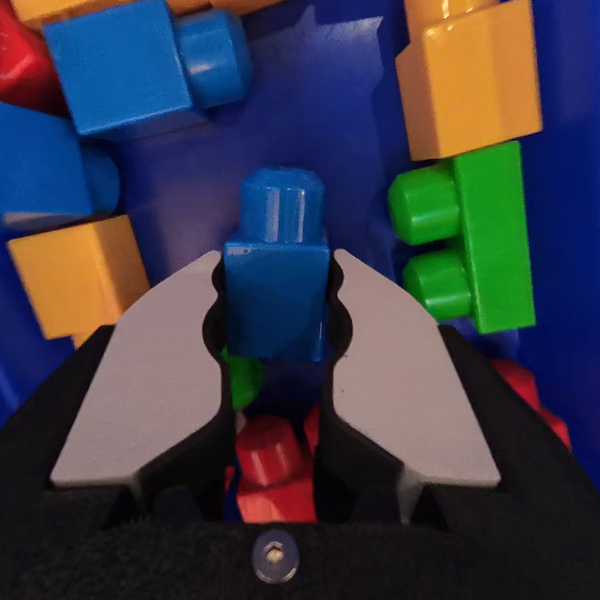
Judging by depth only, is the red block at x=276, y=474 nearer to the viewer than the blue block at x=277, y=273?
no

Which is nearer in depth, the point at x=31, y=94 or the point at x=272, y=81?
the point at x=31, y=94

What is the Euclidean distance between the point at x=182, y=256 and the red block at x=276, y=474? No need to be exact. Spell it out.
ten centimetres

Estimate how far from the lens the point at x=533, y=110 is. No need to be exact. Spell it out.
twelve centimetres

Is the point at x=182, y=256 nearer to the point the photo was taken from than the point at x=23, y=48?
no

